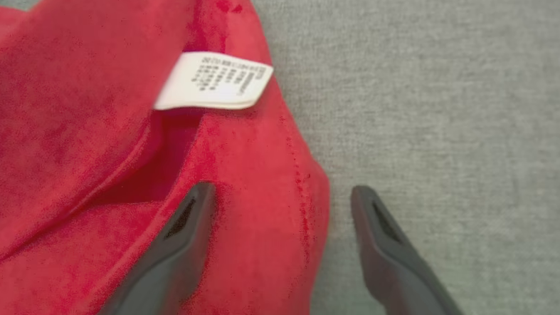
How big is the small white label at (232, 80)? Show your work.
Real span ≈ 3.2 cm
Edge pixels: (166, 80), (268, 80)
Apparent span = 268 - 166 = 102 px
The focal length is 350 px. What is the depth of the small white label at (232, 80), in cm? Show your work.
Distance from the camera = focal length × real span / apparent span = 350 × 3.2 / 102 = 11.0 cm
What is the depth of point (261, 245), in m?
0.10
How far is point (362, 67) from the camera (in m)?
0.13
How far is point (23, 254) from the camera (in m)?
0.12
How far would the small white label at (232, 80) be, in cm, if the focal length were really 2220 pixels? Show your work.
Distance from the camera = focal length × real span / apparent span = 2220 × 3.2 / 102 = 69.6 cm
